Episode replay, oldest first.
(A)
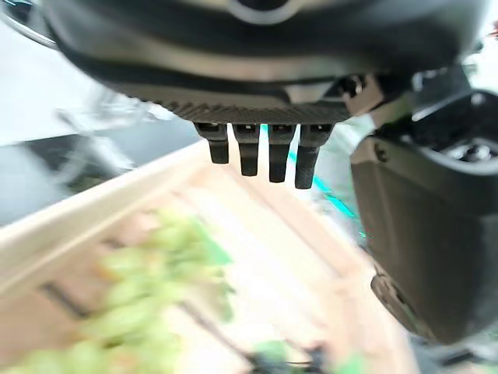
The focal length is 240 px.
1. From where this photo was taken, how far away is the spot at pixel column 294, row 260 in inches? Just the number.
14.8
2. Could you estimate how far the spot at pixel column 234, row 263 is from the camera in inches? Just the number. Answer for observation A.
11.5
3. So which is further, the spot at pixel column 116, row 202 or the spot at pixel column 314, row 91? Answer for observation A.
spot at pixel column 116, row 202
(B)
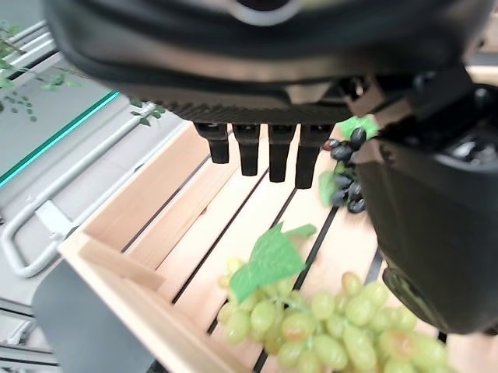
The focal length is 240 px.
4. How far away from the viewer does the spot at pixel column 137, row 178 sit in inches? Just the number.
10.5
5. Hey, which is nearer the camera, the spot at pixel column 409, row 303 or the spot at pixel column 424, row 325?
spot at pixel column 409, row 303
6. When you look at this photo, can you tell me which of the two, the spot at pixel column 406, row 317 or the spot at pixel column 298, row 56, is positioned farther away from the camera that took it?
spot at pixel column 406, row 317
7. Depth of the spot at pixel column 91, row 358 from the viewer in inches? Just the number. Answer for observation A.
6.1
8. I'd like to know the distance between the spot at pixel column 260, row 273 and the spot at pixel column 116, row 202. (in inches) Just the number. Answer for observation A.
8.1
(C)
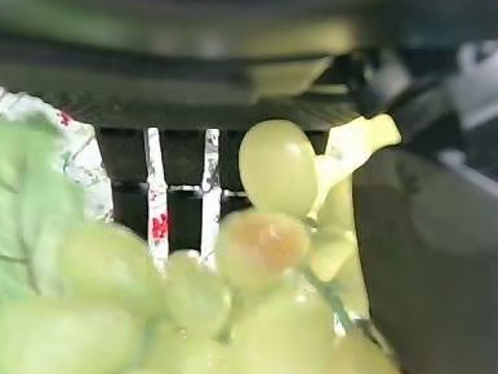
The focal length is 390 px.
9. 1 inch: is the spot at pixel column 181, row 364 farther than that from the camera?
Yes
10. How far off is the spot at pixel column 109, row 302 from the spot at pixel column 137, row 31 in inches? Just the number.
1.8
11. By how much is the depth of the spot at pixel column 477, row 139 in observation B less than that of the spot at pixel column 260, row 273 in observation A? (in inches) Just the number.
10.5
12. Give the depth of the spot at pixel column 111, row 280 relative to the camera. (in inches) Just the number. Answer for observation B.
8.2
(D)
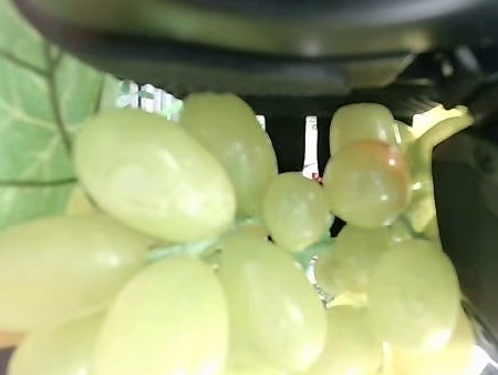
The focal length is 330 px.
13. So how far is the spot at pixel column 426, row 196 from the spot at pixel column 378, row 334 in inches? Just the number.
1.4
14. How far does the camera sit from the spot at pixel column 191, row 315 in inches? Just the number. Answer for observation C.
2.9
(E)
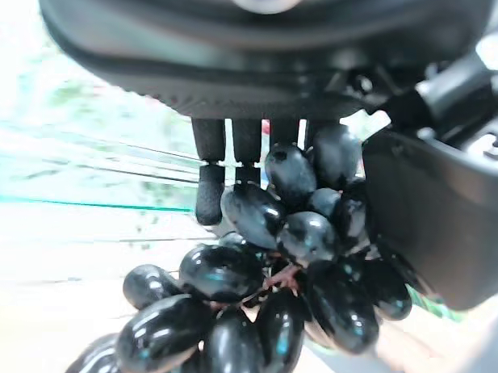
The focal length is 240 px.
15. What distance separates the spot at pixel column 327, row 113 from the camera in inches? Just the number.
3.0
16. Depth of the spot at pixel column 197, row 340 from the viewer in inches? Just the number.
2.9
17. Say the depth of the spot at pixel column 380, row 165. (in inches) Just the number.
2.8
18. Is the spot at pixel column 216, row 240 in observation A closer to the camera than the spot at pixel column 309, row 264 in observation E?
No
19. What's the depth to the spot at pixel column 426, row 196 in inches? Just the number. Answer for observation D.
3.0
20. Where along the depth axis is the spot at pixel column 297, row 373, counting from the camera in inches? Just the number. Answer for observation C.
2.9
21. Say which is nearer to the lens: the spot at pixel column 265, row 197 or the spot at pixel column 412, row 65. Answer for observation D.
spot at pixel column 412, row 65
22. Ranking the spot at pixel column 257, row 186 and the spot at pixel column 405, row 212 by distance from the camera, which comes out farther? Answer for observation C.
spot at pixel column 257, row 186
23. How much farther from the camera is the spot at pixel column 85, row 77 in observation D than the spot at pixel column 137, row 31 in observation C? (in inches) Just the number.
1.2
